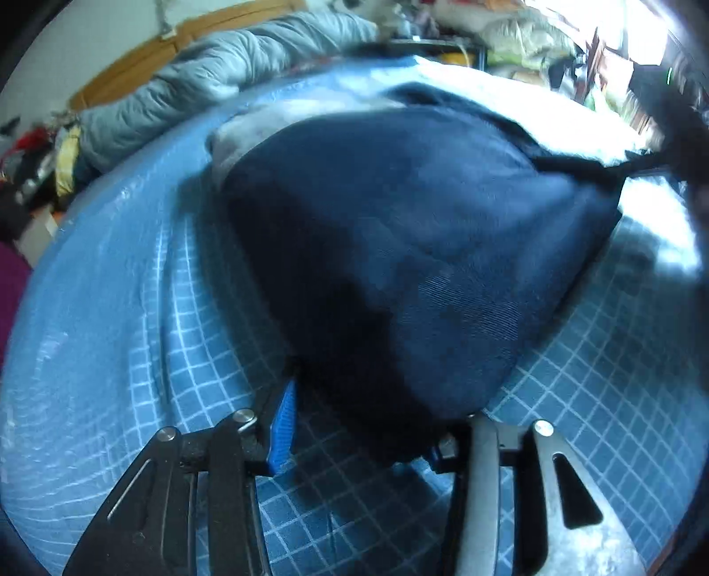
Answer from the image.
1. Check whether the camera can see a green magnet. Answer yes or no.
No
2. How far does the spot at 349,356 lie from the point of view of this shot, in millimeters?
94 mm
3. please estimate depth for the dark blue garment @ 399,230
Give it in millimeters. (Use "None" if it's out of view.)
104 mm
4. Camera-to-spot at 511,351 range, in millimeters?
88 mm
